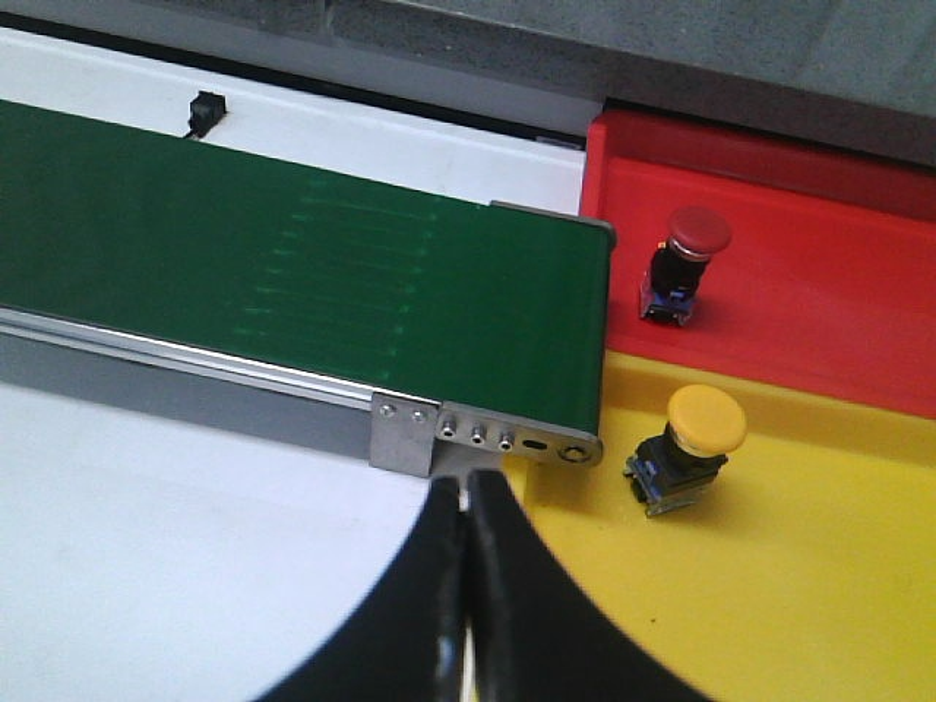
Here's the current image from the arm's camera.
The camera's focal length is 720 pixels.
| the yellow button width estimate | 3.6 centimeters |
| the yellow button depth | 34.5 centimeters |
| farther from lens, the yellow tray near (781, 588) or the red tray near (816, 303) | The red tray |
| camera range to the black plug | 55.8 centimeters |
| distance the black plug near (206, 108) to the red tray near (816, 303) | 47.4 centimeters |
